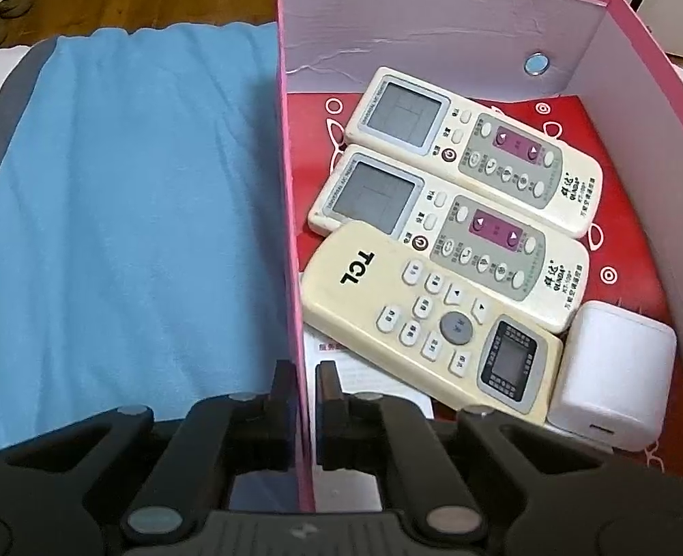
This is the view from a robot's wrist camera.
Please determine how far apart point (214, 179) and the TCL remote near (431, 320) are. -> approx 14.2 centimeters
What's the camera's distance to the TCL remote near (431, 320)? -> Depth: 20.8 centimeters.
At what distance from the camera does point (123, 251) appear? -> Close to 24.4 centimeters.
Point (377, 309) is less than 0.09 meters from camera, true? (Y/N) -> N
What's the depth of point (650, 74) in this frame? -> Roughly 22.7 centimeters.
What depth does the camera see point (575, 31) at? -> 26.2 centimeters.
